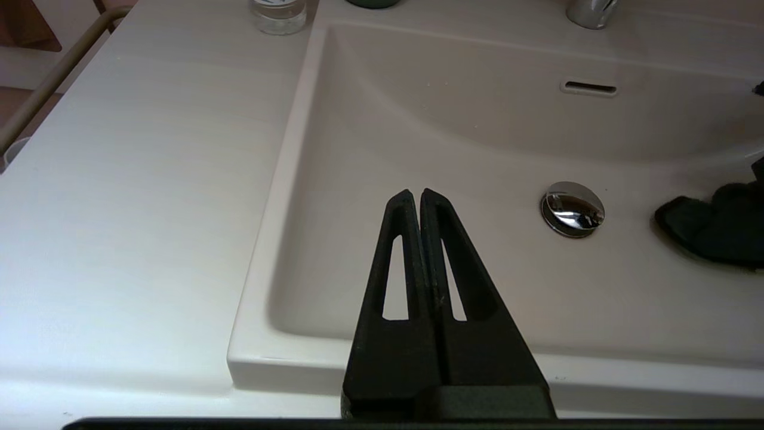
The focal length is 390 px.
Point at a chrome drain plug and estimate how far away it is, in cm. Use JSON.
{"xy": [571, 203], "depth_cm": 43.8}
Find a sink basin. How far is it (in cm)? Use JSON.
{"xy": [478, 118], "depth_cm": 45.4}
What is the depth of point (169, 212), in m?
0.333
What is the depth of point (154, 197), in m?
0.338
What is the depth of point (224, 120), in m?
0.388
